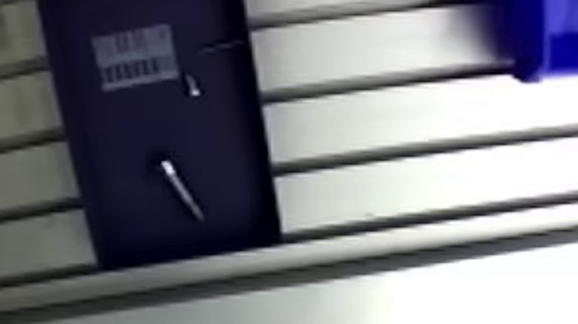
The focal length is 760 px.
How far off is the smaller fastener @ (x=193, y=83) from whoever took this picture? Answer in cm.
47.2 centimetres from the camera.
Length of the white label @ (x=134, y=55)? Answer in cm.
5.1 centimetres.
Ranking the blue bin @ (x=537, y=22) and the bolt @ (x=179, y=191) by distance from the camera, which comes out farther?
The bolt, by depth.
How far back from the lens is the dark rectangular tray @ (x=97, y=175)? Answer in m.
Looks like 0.500 metres.
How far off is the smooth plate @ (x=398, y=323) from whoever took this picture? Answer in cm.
Estimated at 53.8 centimetres.
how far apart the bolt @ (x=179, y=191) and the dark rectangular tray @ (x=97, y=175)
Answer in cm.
My estimate is 5.8 centimetres.
